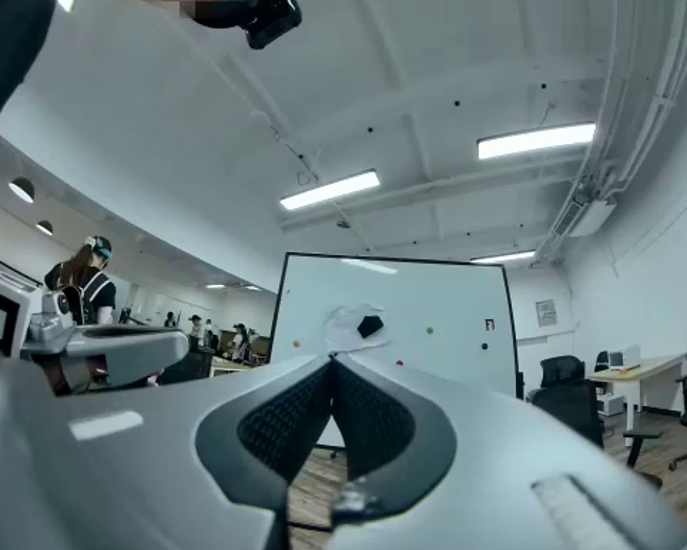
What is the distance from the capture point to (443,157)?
2.54m

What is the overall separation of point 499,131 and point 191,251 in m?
4.82

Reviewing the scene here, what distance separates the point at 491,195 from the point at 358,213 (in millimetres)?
2174

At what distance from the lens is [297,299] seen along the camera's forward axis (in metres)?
1.04

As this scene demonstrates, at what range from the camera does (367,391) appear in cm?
8.1

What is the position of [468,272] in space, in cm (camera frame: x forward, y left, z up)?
(105.6, -65.8, 0.0)

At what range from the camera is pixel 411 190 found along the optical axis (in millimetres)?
3024

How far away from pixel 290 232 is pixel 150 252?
121.03 inches

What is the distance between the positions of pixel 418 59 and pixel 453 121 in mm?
875

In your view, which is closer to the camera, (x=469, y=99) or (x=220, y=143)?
(x=469, y=99)

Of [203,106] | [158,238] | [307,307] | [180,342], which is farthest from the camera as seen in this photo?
[158,238]

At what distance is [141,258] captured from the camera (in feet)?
11.06

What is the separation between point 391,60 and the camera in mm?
1522

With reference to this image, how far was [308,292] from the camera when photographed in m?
1.05

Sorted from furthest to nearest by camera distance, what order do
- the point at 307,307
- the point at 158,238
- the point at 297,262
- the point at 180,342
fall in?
the point at 158,238, the point at 297,262, the point at 307,307, the point at 180,342

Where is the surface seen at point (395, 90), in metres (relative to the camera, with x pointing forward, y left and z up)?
(1.825, -0.600, 2.002)

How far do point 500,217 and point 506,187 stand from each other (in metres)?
0.88

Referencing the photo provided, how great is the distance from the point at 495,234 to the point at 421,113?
2.88 m

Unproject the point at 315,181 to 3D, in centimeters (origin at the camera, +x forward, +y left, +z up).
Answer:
(241.9, 33.3, 112.5)

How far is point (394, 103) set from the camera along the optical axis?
6.309ft

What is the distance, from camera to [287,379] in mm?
79

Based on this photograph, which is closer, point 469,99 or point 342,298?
point 342,298
